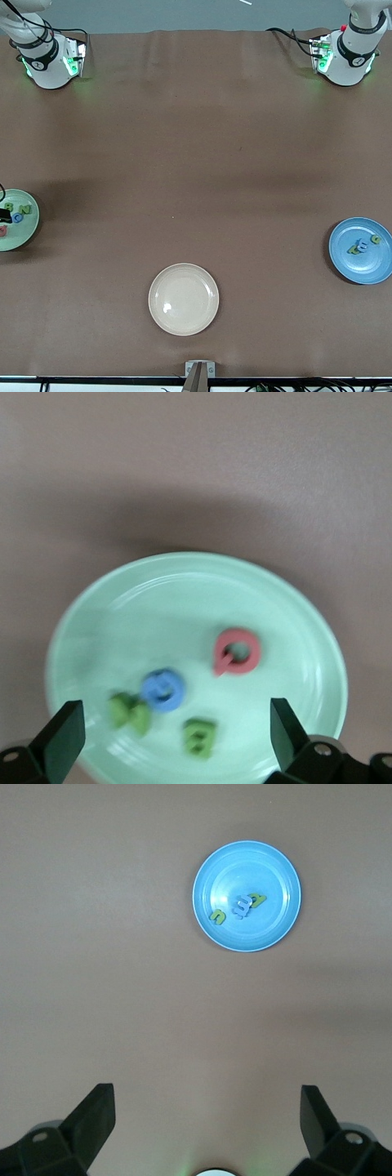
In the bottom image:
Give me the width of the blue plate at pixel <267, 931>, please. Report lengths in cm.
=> Around 20.1 cm, I'd say.
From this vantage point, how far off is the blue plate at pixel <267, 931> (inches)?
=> Somewhere near 24.0 in.
